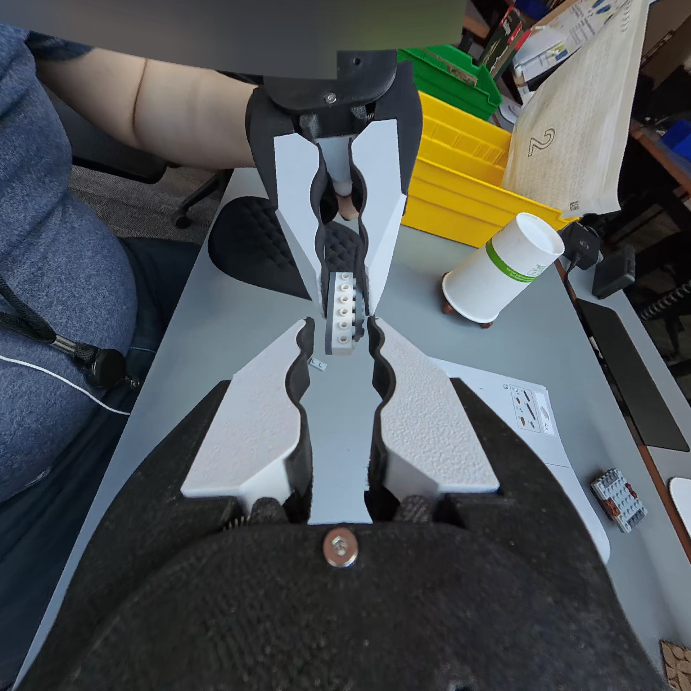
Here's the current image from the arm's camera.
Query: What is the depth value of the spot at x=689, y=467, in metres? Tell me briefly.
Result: I'd estimate 0.396 meters.
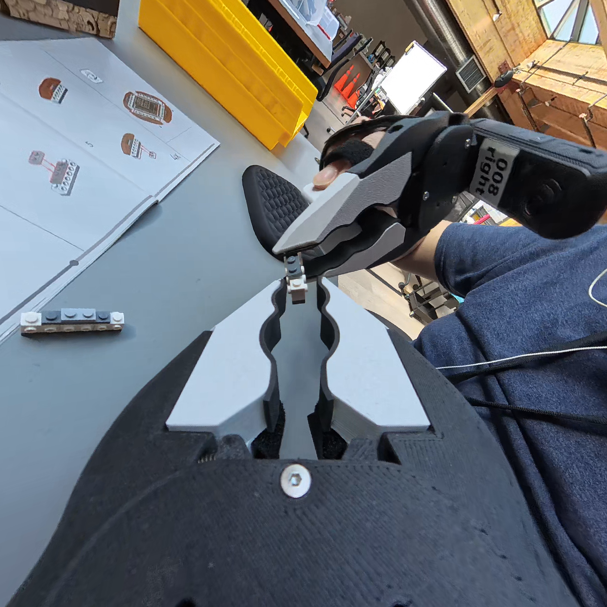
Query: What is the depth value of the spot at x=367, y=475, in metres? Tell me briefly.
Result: I'd estimate 0.051 meters.
